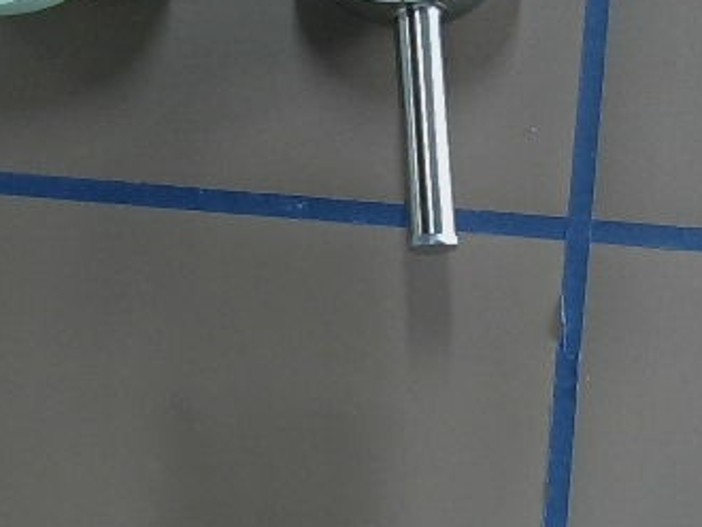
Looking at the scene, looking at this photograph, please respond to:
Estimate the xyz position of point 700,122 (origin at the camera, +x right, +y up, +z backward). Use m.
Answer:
(0.147, 0.060, -0.402)

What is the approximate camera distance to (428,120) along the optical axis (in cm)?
36.4

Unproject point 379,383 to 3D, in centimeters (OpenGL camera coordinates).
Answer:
(1.2, -5.0, -40.9)

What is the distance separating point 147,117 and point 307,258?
9.2 centimetres

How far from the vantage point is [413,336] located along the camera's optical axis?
40.9cm

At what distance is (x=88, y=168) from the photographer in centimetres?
43.2

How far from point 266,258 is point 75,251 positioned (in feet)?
0.27

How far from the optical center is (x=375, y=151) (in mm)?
418

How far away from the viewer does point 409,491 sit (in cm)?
40.4

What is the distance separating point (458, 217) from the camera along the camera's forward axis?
1.351 feet

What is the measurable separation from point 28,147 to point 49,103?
21 mm

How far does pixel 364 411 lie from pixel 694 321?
0.464 ft

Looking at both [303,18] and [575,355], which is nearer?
[575,355]

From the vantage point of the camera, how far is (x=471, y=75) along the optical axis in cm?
41.6

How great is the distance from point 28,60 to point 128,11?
0.05 m

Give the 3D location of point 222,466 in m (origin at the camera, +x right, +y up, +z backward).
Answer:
(-0.053, -0.084, -0.414)

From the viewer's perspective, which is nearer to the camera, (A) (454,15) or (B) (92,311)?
(A) (454,15)

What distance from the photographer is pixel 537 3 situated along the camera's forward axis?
1.362 ft

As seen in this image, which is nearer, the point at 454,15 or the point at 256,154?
the point at 454,15

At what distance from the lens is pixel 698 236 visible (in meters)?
0.40

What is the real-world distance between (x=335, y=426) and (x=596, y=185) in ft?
0.49
